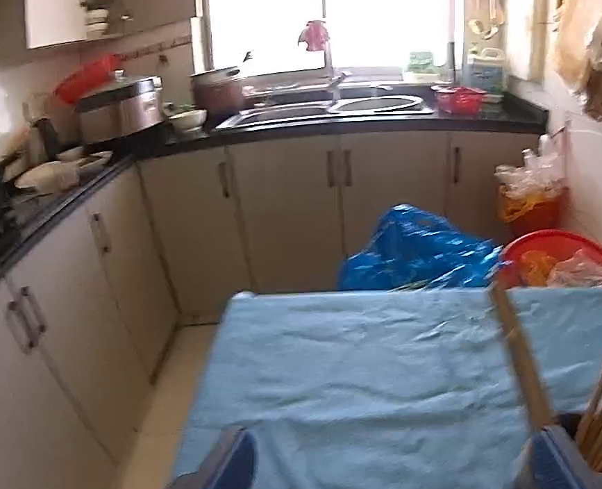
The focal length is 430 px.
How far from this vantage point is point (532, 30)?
119.0cm

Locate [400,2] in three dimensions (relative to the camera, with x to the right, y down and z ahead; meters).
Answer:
(0.375, -1.113, 1.679)

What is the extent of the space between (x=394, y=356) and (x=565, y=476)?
39.6 centimetres

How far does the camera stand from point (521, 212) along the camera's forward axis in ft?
3.72

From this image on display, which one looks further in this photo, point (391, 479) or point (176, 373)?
point (176, 373)

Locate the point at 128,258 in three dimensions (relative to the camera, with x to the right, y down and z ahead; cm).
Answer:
(-60.1, 2.6, 139.4)

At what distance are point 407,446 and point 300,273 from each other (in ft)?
4.18

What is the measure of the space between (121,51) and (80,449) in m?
1.67

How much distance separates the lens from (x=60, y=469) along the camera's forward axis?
0.85 meters

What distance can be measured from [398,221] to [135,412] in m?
1.07

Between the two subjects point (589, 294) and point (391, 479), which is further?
point (589, 294)

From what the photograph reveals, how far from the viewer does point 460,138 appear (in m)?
1.33

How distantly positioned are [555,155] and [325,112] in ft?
2.70

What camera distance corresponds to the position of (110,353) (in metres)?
1.22

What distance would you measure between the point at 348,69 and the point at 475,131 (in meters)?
0.77

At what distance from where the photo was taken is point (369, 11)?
1716mm

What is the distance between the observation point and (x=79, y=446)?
0.96 m

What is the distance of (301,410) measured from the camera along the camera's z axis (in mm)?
410

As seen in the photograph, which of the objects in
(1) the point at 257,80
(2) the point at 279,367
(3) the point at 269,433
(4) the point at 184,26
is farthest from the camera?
(1) the point at 257,80

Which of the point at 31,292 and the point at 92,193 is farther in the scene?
the point at 92,193

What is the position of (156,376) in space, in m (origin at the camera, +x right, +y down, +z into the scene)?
(-0.572, 0.473, 1.523)

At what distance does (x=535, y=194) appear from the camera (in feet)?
3.63

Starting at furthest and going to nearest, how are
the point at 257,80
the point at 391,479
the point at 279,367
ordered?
the point at 257,80
the point at 279,367
the point at 391,479
